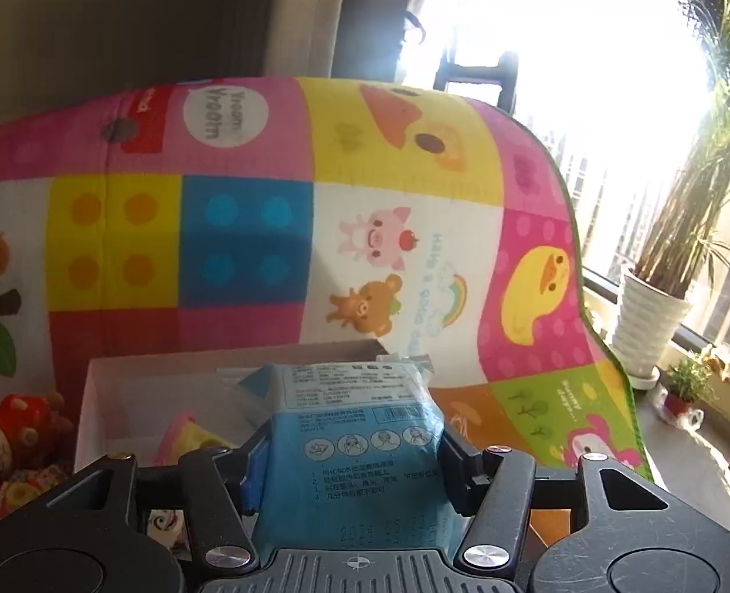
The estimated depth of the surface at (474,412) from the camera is 39 centimetres.
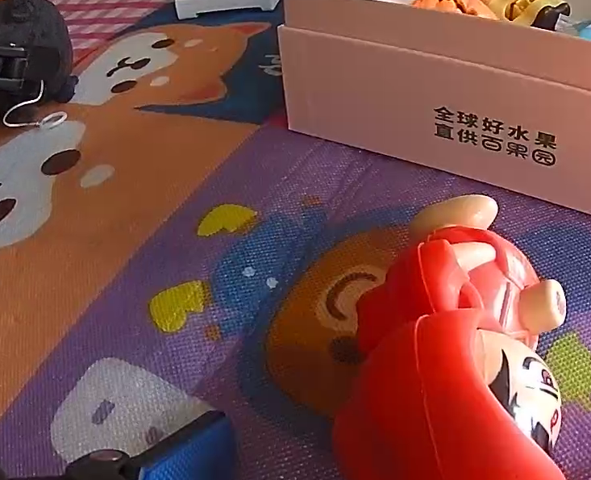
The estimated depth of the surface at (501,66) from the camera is 19 centimetres.
